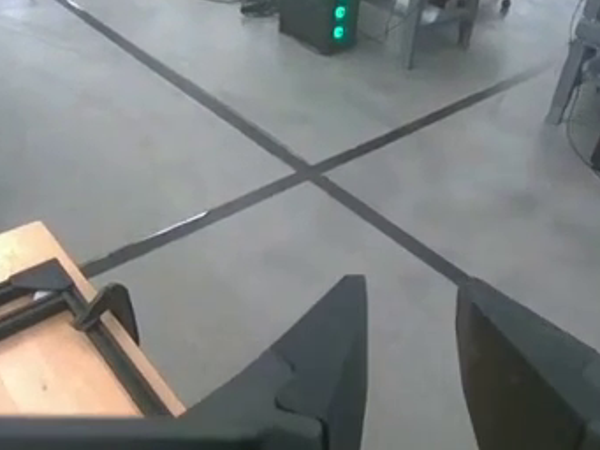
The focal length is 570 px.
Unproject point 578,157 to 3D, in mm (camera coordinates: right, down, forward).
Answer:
(1432, -349, 2813)

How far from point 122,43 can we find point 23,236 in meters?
3.044

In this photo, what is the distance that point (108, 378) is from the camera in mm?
688

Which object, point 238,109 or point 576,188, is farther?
point 238,109

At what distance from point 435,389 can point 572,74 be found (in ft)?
6.646

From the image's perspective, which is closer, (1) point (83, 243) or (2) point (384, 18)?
(1) point (83, 243)

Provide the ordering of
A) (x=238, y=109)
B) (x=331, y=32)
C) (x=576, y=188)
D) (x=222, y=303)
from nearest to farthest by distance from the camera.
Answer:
(x=222, y=303) → (x=576, y=188) → (x=238, y=109) → (x=331, y=32)

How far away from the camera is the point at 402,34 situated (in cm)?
357.2

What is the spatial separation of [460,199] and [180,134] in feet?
4.455

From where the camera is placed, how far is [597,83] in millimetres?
2885

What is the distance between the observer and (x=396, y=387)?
1730 mm

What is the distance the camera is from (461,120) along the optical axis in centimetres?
305.2

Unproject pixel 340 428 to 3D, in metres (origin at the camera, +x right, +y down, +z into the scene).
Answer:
(0.006, 0.027, 0.076)

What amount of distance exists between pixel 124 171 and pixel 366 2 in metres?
2.038

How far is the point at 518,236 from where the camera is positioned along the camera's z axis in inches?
90.97

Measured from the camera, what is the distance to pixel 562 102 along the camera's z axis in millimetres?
2991

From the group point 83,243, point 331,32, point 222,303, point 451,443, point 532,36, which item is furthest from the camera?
point 532,36

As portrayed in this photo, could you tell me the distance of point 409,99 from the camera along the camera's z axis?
10.524 feet

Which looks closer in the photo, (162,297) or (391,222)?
(162,297)

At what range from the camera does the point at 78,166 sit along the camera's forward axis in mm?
2577

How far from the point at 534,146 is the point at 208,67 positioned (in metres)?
1.890

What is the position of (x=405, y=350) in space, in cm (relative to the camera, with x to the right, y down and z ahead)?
(34.7, 40.8, 183.8)

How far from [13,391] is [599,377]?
723 millimetres
